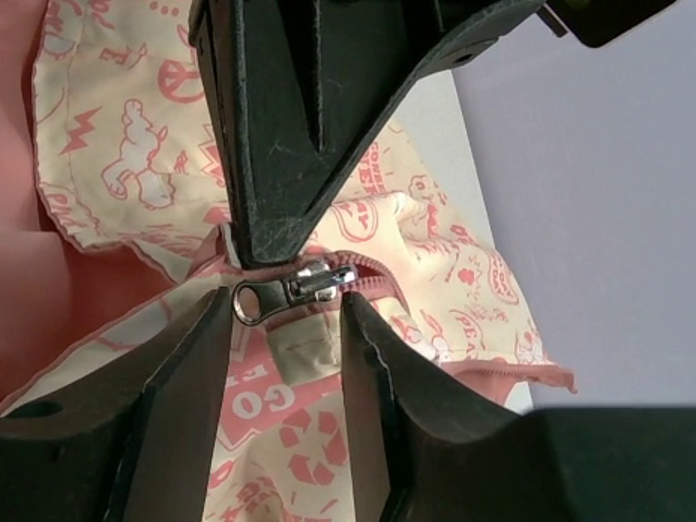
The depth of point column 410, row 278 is 33.9 centimeters.
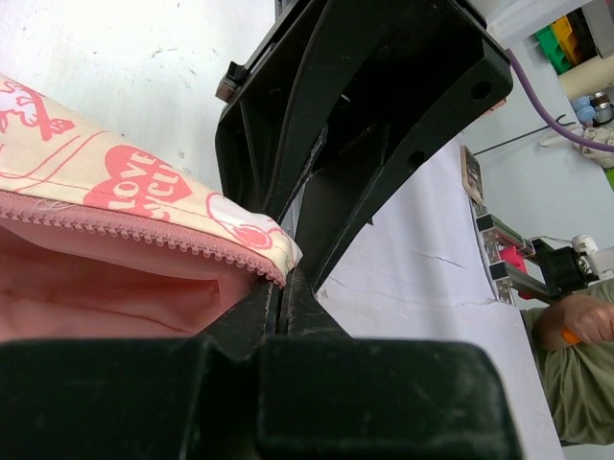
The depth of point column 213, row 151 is 34.7 centimeters.
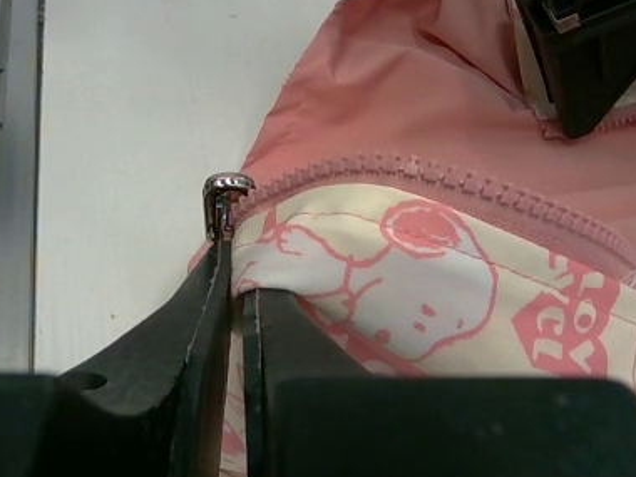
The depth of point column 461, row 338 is 13.3 centimeters.
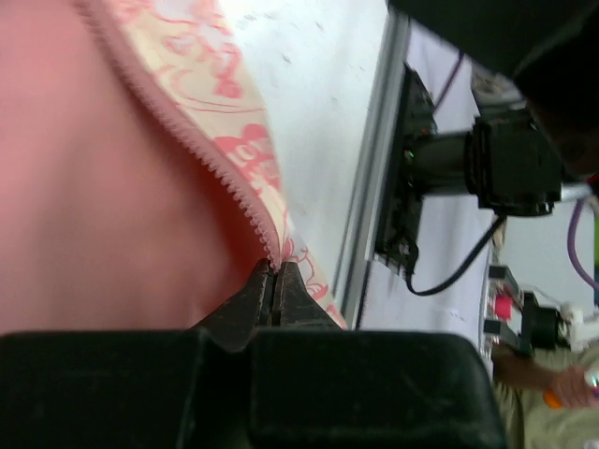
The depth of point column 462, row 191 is 33.6 centimeters.
